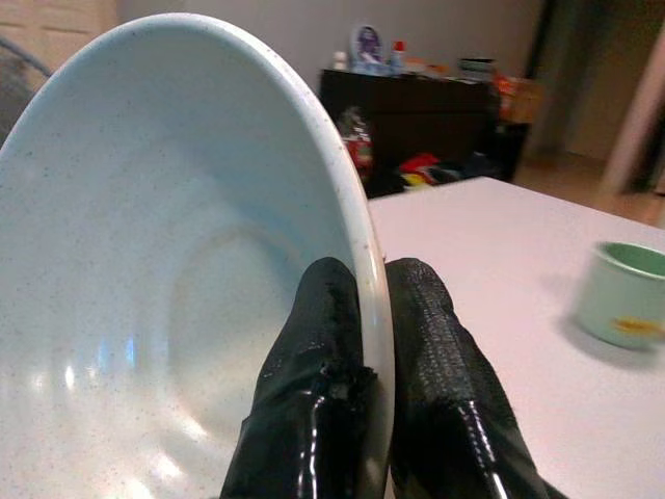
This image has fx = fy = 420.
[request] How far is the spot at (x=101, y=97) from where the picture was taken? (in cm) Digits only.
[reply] 12.8
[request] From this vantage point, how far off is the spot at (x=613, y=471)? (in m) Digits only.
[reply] 0.281
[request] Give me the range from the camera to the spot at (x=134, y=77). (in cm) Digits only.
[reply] 11.9
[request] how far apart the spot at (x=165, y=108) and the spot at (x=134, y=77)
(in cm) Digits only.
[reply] 1.1
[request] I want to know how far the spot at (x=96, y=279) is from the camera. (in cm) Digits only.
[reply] 15.2
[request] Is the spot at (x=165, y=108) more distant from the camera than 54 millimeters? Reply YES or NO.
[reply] YES
